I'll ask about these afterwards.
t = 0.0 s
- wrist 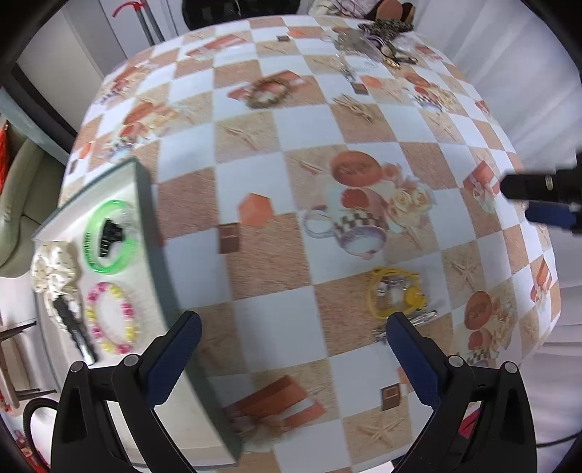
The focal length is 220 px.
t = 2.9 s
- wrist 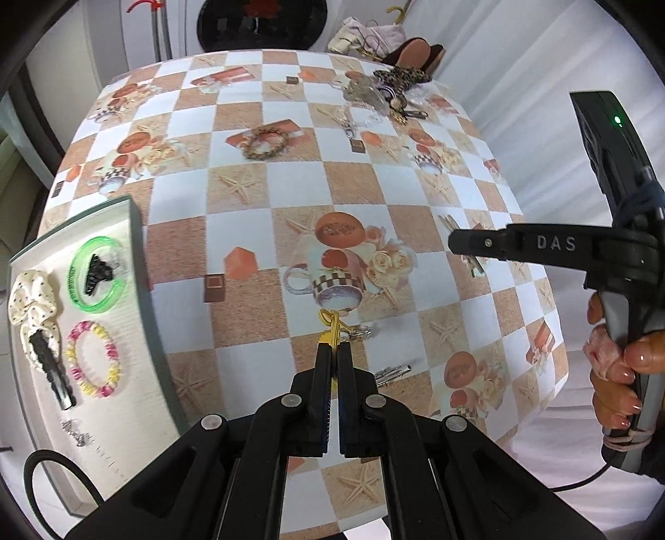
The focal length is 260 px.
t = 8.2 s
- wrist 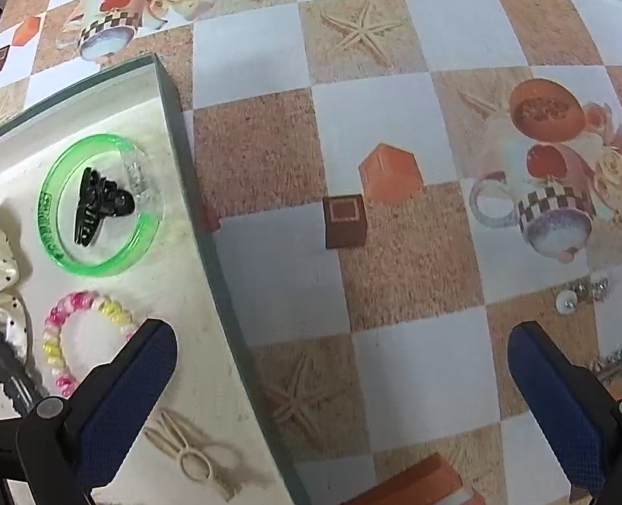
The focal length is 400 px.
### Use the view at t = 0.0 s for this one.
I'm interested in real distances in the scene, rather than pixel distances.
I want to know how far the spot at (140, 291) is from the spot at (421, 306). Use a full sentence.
The distance of the spot at (140, 291) from the spot at (421, 306) is about 25.6cm.

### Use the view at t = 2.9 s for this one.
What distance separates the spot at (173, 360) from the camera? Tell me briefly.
The camera is separated from the spot at (173, 360) by 18.2cm.

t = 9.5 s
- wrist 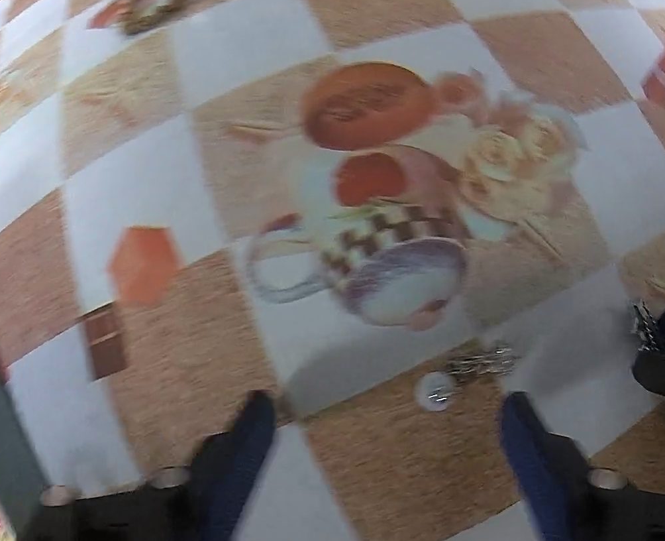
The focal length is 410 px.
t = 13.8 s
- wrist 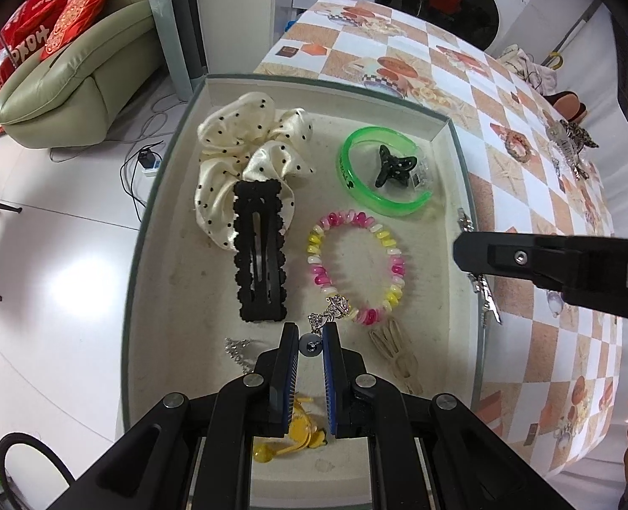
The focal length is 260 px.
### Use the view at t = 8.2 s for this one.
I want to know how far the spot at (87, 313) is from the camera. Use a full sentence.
The picture puts the spot at (87, 313) at a depth of 18.8cm.

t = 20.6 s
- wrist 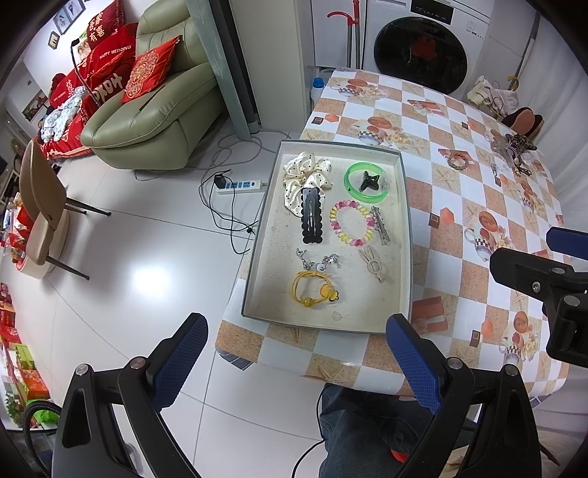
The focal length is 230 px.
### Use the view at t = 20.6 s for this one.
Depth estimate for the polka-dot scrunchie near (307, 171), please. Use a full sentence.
The polka-dot scrunchie near (307, 171) lies at roughly 33.1cm from the camera.

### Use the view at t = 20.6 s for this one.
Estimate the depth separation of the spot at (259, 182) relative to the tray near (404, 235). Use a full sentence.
The spot at (259, 182) sits deeper in the scene than the tray near (404, 235), by 74.2cm.

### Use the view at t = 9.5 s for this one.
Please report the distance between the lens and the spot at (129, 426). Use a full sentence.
The estimated depth of the spot at (129, 426) from the camera is 13.0cm.

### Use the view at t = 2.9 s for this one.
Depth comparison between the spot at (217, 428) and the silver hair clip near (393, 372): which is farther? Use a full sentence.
Of the two, the spot at (217, 428) and the silver hair clip near (393, 372), the farther is the silver hair clip near (393, 372).

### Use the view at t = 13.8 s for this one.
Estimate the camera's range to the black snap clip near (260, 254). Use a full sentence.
The picture puts the black snap clip near (260, 254) at a depth of 14.6cm.

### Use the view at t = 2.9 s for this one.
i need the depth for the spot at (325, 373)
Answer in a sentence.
The distance from the camera to the spot at (325, 373) comes out to 9.5cm.

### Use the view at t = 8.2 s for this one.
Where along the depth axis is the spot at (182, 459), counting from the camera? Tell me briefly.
From the lens, the spot at (182, 459) is about 17.7cm away.

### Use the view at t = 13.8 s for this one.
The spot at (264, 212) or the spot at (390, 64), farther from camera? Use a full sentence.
Of the spot at (264, 212) and the spot at (390, 64), the one with the larger depth is the spot at (390, 64).

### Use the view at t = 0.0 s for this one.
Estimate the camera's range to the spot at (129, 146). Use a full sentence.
In camera coordinates, the spot at (129, 146) has a depth of 20.4cm.

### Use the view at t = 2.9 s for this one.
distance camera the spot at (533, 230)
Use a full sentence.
Along the camera's viewing axis, the spot at (533, 230) is 8.8cm out.

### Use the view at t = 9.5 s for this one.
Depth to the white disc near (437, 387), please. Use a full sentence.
The white disc near (437, 387) appears at a camera distance of 12.6cm.

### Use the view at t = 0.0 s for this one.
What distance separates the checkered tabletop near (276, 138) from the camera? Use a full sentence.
The picture puts the checkered tabletop near (276, 138) at a depth of 20.8cm.

